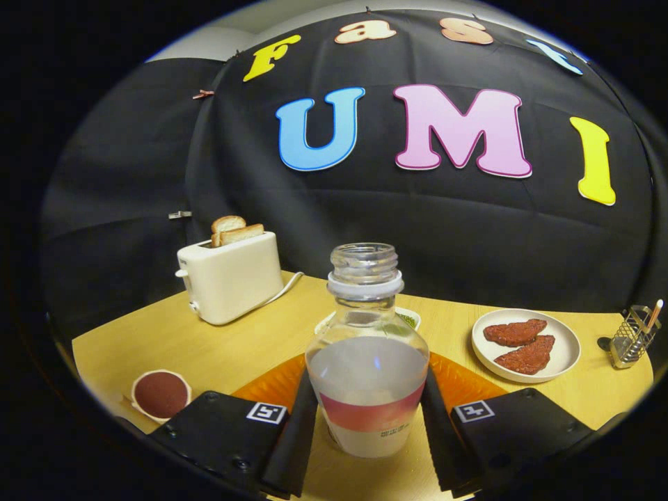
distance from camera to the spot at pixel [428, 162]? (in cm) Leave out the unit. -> 47.6
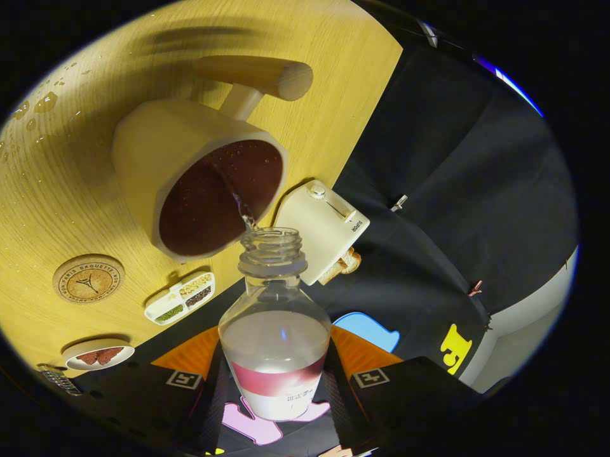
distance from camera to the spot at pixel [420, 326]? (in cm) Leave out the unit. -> 71.5
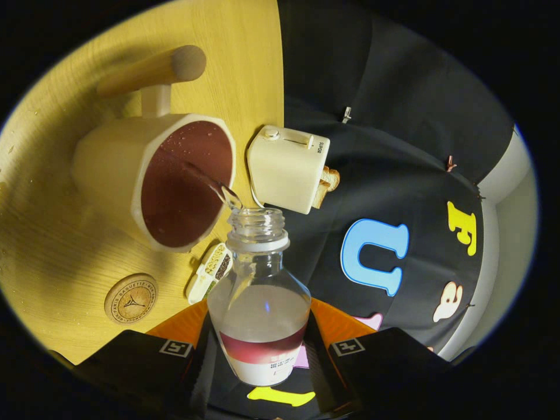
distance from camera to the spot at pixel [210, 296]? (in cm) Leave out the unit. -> 9.6
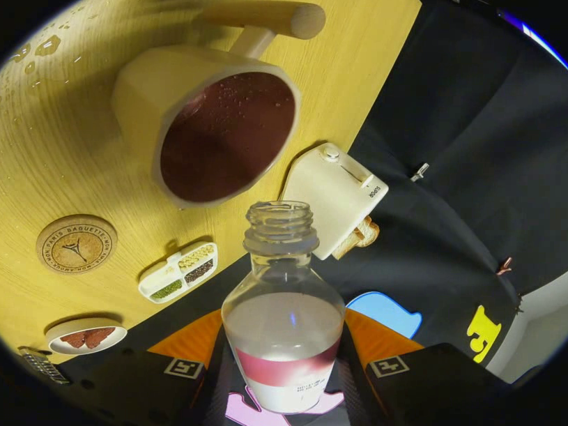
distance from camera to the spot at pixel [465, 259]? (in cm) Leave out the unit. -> 79.9
